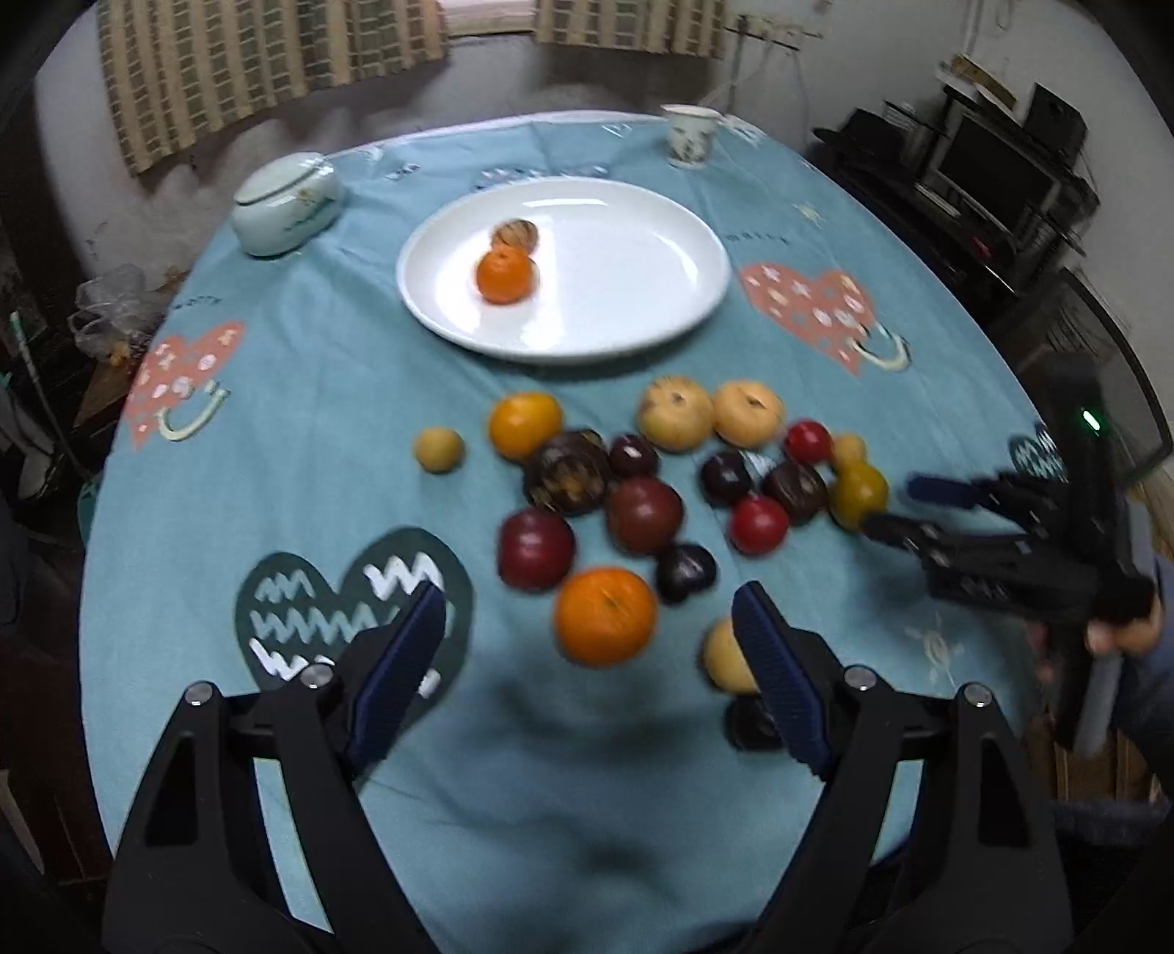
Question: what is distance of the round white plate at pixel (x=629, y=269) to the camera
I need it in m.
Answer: 0.346 meters or so.

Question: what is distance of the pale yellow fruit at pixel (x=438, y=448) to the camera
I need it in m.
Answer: 0.237 meters or so.

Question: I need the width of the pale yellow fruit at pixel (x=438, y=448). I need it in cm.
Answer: Close to 2.9 centimeters.

